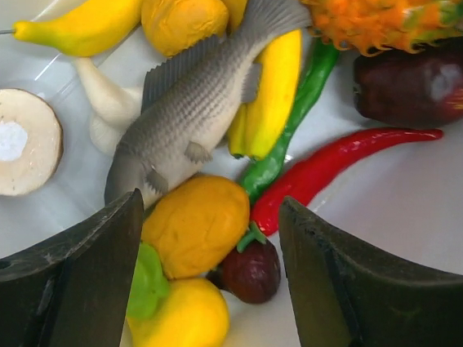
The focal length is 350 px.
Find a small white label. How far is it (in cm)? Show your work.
Location: (6, 135)
Opposite edges: (4, 161), (6, 123)
Size in the image = sqrt((6 - 4)^2 + (161 - 123)^2) = 38 px
Real size: about 2.8 cm
Distance = focal length * real size / size in the image = 350 * 2.8 / 38 = 25.8 cm
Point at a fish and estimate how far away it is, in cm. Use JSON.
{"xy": [198, 86], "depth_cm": 23.6}
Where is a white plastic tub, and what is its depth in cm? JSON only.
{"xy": [454, 201], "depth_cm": 21.2}
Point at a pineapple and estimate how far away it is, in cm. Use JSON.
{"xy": [386, 3], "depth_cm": 19.2}
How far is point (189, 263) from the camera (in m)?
0.242
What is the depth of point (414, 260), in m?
0.201
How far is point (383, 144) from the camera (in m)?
0.274
